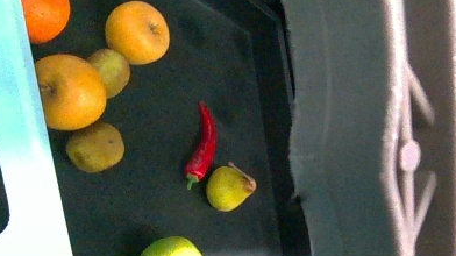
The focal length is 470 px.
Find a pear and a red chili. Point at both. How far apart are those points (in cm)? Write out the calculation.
Pear: at (228, 185), depth ≈ 73.8 cm
Red chili: at (200, 162), depth ≈ 72.7 cm
Difference in the image plane ≈ 5.6 cm
Depth difference = 73.8 − 72.7 = 1.1 cm
Distance = √(difference in the image plane² + depth difference²) = √(5.6² + 1.1²) = 5.7 cm
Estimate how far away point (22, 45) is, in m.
0.194
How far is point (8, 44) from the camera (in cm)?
19.2
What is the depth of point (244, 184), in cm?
75.3
